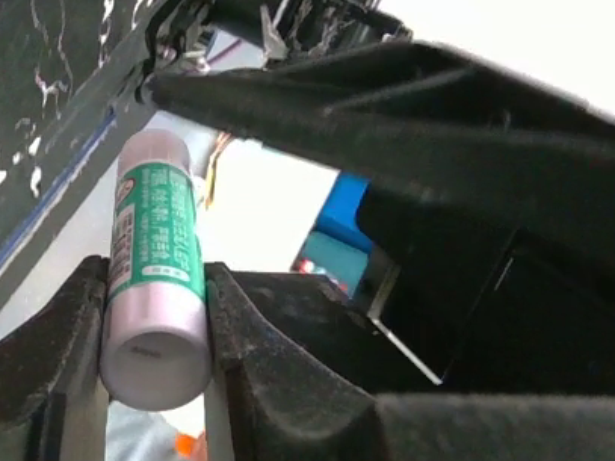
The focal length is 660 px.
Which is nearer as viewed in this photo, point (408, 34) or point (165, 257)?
point (165, 257)

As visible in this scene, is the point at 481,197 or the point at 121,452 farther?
the point at 121,452

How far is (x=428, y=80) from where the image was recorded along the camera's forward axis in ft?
0.57

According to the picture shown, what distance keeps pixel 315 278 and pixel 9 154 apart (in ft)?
0.68

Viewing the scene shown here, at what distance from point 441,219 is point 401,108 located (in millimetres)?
35

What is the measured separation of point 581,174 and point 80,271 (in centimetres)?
9.7

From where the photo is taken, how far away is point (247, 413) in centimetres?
7.5

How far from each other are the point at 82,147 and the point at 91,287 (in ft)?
1.10

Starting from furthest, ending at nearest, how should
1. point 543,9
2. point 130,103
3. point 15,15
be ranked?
point 543,9, point 130,103, point 15,15

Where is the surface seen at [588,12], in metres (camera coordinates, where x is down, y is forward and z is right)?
(-0.230, 0.744, 0.289)

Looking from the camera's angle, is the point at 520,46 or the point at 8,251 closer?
the point at 8,251

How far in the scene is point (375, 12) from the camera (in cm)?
47.3

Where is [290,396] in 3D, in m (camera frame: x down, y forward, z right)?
(0.018, 0.076, -0.002)

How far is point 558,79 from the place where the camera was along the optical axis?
2.676 feet

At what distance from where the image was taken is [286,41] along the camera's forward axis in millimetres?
494

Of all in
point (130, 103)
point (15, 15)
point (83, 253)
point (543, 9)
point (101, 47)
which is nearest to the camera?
point (15, 15)

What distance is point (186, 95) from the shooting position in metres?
0.15

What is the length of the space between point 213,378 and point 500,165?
0.237ft

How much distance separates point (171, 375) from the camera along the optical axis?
11.3cm

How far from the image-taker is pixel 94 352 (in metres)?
0.10

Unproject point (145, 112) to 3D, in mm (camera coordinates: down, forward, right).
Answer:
(-96, 518, -132)

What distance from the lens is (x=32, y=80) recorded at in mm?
311

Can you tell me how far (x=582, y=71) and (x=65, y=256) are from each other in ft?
2.00
